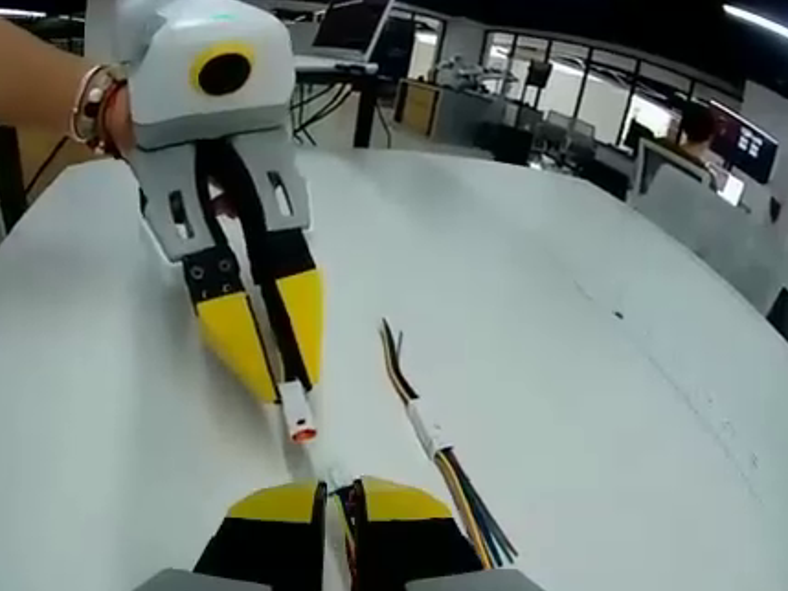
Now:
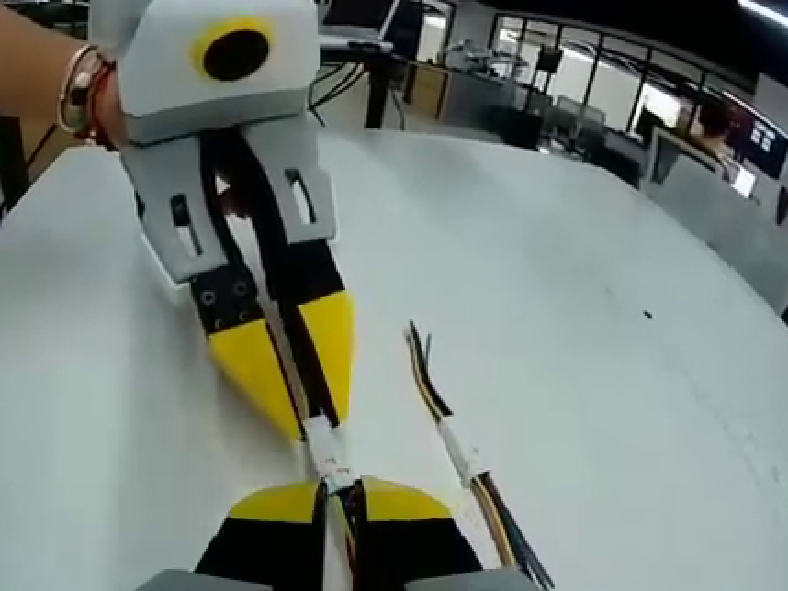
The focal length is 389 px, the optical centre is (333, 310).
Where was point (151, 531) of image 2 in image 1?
[147, 497]
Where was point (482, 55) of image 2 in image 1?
[472, 72]
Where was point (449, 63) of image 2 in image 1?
[440, 80]
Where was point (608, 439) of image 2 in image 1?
[576, 425]
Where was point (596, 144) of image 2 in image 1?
[586, 157]
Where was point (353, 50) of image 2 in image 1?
[340, 72]
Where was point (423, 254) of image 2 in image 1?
[401, 261]
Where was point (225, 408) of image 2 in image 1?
[216, 392]
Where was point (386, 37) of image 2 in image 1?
[372, 59]
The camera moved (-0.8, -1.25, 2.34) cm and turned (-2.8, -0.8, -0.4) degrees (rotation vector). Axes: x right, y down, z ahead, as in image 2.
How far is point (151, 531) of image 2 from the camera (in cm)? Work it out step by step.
Same point in image 1: (147, 497)
Lens distortion: too large to triangulate
Depth ~ 12.0 cm
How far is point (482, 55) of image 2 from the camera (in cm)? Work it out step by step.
Same point in image 1: (472, 72)
Lens distortion: too large to triangulate
Depth ~ 413.3 cm
